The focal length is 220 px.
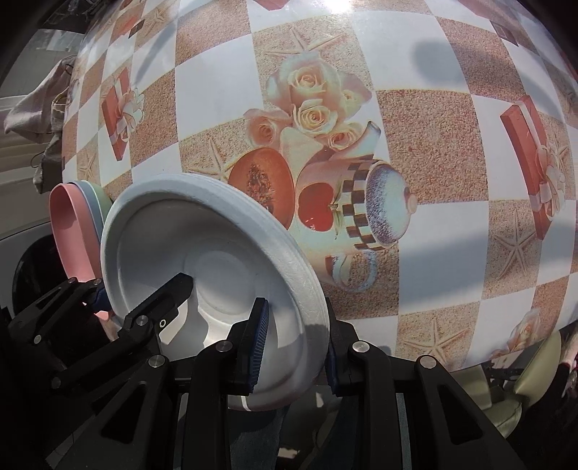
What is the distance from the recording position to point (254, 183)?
11.5 centimetres

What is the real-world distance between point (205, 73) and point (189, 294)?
0.144m

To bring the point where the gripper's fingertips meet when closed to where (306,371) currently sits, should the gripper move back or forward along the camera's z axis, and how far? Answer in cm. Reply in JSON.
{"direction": "back", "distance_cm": 3.9}

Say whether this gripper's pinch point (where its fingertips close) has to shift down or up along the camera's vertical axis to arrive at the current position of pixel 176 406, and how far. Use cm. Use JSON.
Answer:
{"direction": "down", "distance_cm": 2.1}

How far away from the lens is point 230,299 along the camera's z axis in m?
0.131

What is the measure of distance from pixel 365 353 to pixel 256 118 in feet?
0.403

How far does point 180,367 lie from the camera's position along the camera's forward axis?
0.227 feet

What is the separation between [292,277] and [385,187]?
0.208 ft

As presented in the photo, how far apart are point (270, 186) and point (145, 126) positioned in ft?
0.373

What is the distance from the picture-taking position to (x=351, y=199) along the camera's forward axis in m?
0.106

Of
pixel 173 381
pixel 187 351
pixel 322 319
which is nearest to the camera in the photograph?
pixel 173 381

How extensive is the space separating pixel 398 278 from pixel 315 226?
53mm

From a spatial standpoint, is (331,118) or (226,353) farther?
(331,118)

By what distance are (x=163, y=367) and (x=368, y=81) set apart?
0.155m

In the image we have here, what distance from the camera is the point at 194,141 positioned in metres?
0.116

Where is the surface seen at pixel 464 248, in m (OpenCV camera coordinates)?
(0.094, 0.001, 0.095)

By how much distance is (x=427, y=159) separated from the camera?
90 mm

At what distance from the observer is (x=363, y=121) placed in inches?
3.66

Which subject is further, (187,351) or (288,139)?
(187,351)

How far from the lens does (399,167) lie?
0.095 metres

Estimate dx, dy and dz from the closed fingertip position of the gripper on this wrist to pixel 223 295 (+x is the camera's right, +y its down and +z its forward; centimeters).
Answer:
(-4.3, -0.6, 0.3)

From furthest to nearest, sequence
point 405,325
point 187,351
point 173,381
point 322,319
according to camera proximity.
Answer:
point 187,351
point 405,325
point 322,319
point 173,381

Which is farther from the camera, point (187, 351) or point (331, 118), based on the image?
point (187, 351)

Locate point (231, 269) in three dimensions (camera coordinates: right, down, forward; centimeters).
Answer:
(-3.5, 1.3, 12.5)

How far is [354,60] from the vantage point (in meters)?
0.083

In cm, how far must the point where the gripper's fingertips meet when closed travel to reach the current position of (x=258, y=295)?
2.2

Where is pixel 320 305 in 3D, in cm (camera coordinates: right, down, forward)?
(1.1, 2.3, 8.5)
